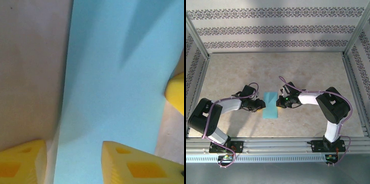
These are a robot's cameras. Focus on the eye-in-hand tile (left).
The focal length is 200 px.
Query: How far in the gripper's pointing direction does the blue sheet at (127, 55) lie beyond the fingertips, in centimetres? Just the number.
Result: 3.4
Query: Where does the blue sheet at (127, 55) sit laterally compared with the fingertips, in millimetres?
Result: right 29
